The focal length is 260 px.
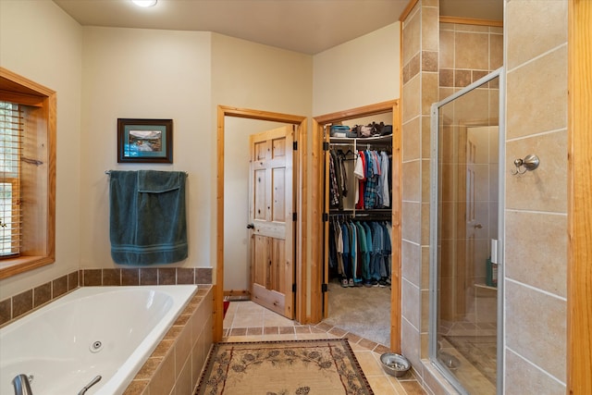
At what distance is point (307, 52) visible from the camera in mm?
2477

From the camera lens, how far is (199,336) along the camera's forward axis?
5.80 feet

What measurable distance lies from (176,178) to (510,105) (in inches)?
83.1

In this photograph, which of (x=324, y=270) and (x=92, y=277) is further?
(x=324, y=270)

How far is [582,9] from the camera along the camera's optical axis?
2.69ft

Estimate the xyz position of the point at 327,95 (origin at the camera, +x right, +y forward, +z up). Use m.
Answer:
(0.30, 2.44, 0.97)

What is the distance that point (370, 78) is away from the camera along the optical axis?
2172 mm

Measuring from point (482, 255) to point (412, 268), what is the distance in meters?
0.50

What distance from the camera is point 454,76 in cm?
187

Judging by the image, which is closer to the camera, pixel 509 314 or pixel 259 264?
pixel 509 314

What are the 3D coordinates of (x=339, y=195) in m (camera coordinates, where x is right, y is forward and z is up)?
(0.61, 3.55, 0.03)

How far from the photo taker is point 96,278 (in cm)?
205

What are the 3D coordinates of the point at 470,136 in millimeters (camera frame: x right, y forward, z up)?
(1003, 1476, 351)

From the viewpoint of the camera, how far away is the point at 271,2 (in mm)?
1812

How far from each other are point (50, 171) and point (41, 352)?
1132 mm

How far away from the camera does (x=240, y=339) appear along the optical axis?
7.32ft

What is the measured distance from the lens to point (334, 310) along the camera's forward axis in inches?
111

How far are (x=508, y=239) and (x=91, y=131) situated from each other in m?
2.79

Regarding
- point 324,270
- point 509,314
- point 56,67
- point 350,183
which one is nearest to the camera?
point 509,314

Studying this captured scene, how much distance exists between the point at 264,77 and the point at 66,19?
1.49 m

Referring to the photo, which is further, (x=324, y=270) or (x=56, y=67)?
(x=324, y=270)

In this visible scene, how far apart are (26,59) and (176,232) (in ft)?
4.63

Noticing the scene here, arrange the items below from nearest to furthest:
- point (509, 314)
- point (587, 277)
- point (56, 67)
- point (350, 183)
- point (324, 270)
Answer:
point (587, 277)
point (509, 314)
point (56, 67)
point (324, 270)
point (350, 183)
